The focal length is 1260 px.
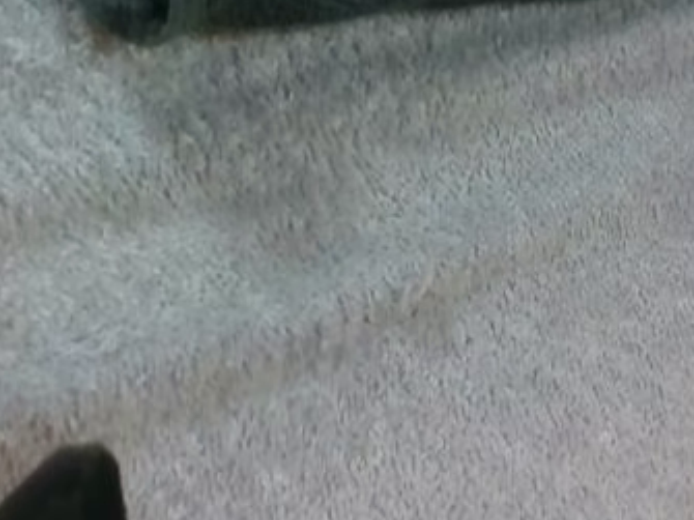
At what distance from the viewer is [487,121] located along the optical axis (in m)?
0.330

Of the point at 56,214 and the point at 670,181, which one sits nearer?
the point at 56,214

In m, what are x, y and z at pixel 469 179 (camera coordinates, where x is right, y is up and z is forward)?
(0.032, 0.021, 0.326)

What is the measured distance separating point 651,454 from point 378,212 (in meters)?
0.105

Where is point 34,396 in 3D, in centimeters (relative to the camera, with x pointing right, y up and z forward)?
(-6.6, -2.9, 27.1)

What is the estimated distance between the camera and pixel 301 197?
30.3 centimetres

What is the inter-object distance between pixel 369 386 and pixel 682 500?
0.338 ft

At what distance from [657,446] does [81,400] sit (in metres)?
0.161

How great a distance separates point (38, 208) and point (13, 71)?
0.030m

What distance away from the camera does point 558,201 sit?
339 mm

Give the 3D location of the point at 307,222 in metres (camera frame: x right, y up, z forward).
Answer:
(-0.009, 0.009, 0.304)

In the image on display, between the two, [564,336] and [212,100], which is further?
[564,336]

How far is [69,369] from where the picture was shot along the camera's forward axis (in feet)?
0.903

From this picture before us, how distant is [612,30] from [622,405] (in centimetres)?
10.4

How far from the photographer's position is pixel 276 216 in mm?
300

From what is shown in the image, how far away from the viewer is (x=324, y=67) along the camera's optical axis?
308mm

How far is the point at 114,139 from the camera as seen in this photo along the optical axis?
0.927 feet

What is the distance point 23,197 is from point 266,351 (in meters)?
0.066

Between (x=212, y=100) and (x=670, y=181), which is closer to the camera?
(x=212, y=100)

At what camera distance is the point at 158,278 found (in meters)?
0.286

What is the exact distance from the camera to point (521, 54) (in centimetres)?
33.5
